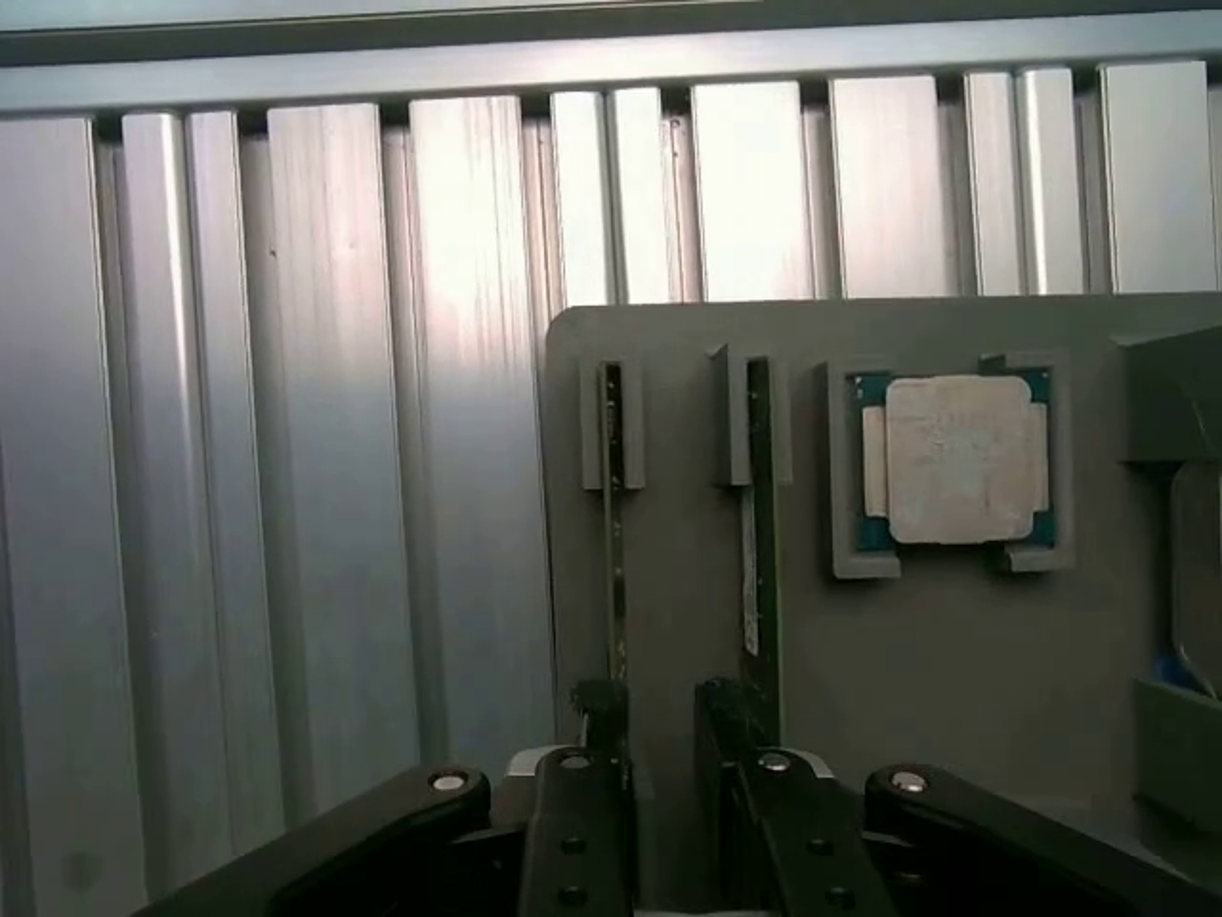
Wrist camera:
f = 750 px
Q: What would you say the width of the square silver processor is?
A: Approximately 4.2 cm
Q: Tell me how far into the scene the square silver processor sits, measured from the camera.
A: Approximately 19.3 cm
